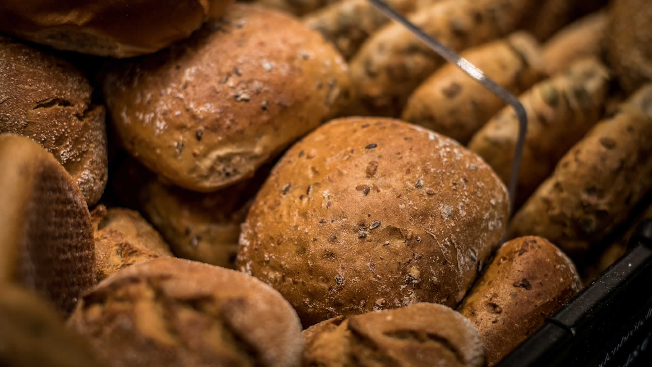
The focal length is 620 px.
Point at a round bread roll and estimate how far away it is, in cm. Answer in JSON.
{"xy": [372, 219], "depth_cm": 22.2}
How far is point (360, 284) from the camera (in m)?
0.218
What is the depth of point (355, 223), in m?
0.223
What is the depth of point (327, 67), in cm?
27.9
